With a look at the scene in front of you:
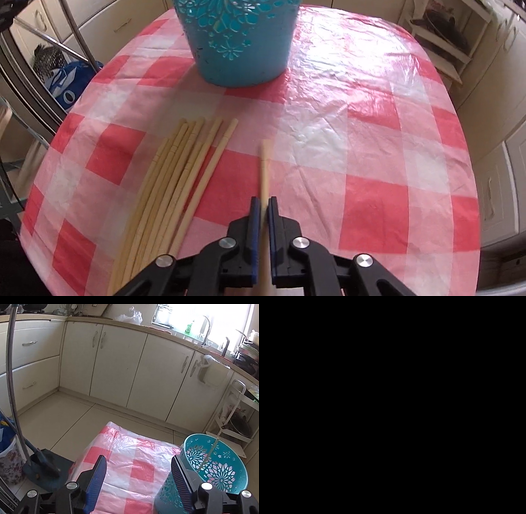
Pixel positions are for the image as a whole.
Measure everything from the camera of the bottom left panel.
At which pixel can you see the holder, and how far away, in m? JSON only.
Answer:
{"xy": [215, 470], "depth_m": 0.224}

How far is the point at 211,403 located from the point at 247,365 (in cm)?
69.1

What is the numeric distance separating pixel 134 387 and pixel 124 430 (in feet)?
2.566

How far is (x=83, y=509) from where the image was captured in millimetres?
59

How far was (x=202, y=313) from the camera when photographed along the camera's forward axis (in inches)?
47.67

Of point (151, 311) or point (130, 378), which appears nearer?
point (130, 378)

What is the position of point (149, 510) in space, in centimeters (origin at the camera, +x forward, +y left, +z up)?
(23.0, -3.6, -20.3)

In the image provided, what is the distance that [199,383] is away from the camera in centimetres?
101.8

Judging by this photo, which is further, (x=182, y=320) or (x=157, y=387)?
(x=182, y=320)

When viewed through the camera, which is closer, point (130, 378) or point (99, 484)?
point (99, 484)

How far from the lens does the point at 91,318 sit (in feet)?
3.244

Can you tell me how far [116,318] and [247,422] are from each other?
5.017 feet

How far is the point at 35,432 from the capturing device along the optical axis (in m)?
0.864

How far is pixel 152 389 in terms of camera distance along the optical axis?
115.1 cm

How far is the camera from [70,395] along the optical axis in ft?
4.552

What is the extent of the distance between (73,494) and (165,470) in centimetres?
31.6

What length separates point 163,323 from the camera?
1379mm

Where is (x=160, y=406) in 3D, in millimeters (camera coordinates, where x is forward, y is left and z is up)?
(1203, -264, 20)
